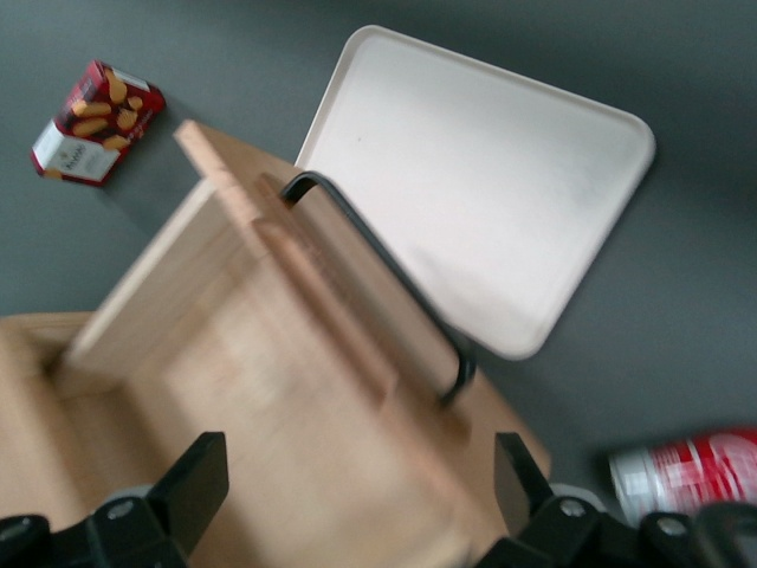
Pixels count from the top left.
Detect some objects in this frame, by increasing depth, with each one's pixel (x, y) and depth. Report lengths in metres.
wooden drawer box: [270, 326]; 0.358 m
red soda can: [684, 476]; 0.391 m
white rectangular tray: [497, 189]; 0.498 m
red snack box: [109, 109]; 0.653 m

